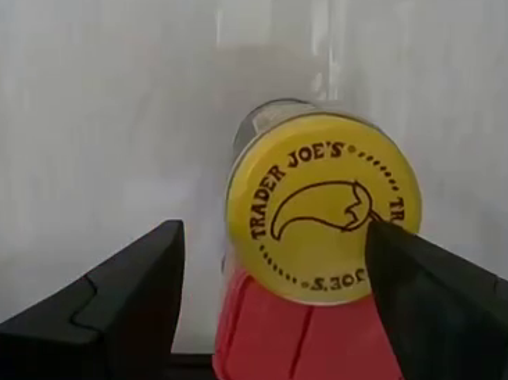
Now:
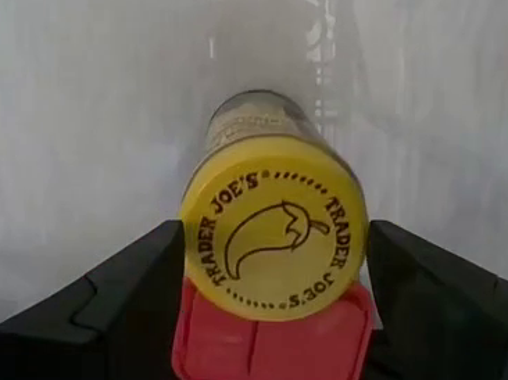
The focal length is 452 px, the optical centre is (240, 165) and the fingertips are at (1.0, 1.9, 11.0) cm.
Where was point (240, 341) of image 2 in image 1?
[289, 333]
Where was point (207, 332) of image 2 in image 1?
[255, 321]
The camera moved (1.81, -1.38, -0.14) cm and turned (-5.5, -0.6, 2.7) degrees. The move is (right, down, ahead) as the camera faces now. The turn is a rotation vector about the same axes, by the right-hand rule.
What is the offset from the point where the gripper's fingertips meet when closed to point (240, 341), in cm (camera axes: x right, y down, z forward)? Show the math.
Same point in image 1: (289, 333)
Lens distortion: small
With the camera's turn undone = (289, 333) rotated by (5.5, 0.6, -2.7) degrees = (299, 283)
Parallax in x = 299 - 240 = 59 px
Pixels from centre = 299 - 240 = 59 px
Depth = (focal length × move right - pixels from centre × move ahead) / parallax = (452 × 1.81 - 59 × (-0.14)) / 59 = (818.12 - (-8.26)) / 59 = 826.38 / 59 = 14.0 cm
Right of the camera = (x - centre x) × depth / focal length = (240 - 240) × 14.0 / 452 = 0.0 cm
Down from the camera = (y - centre y) × depth / focal length = (341 - 165) × 14.0 / 452 = 5.5 cm
Offset = (right, down, depth) - fingertips = (0.0, 5.5, 14.0) - (1.0, 1.9, 11.0) = (-1.0, 3.6, 3.0) cm
Between the fingers? no
